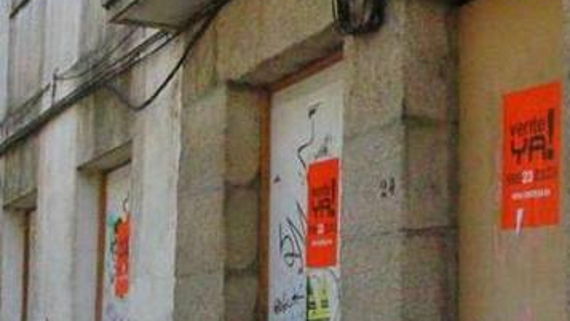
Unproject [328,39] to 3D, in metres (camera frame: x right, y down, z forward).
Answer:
(0.22, -0.61, 7.55)

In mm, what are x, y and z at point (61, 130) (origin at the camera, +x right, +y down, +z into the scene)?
(-1752, -238, 11735)

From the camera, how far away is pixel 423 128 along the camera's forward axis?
6.49m

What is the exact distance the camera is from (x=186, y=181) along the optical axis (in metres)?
8.83

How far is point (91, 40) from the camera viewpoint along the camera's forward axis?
36.3 feet

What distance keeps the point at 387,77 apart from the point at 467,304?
107cm

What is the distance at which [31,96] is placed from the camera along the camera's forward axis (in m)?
12.9

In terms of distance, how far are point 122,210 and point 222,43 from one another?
2535mm

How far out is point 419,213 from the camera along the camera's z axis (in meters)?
6.40

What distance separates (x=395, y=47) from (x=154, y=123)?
327 centimetres

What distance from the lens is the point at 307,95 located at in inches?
319

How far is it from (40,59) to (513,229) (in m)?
7.29

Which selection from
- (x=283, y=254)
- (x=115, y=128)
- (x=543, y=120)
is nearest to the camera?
(x=543, y=120)

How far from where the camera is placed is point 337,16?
704cm

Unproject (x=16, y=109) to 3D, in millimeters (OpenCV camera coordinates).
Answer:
(-2398, -457, 13386)

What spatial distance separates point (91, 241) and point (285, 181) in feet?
10.9

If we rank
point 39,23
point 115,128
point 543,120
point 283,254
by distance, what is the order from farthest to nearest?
point 39,23, point 115,128, point 283,254, point 543,120

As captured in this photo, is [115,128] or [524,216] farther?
[115,128]

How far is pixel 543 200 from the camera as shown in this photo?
6.00 m

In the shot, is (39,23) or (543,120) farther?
(39,23)

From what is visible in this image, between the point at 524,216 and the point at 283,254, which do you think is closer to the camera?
the point at 524,216

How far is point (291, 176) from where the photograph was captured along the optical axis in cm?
817

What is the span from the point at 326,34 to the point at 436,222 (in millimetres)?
1442
